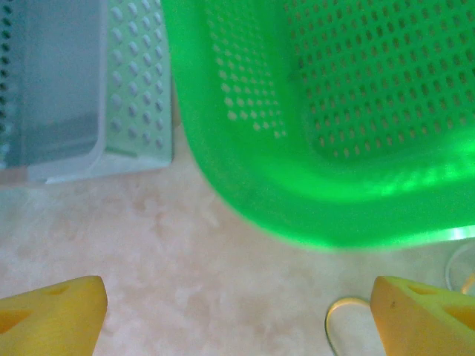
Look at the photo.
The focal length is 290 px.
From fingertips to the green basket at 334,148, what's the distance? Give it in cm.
13.0 cm.
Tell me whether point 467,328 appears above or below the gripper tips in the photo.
Below.
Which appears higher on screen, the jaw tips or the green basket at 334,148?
The green basket at 334,148.
